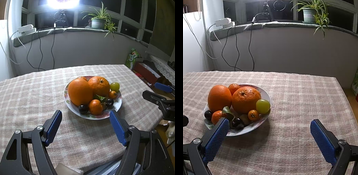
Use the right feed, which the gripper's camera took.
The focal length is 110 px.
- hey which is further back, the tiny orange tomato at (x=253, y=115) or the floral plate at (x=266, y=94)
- The floral plate
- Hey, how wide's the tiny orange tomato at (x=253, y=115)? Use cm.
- 2.5 cm
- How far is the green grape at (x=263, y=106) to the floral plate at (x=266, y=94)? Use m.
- 0.062 m
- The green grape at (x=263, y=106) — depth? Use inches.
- 8.7 in
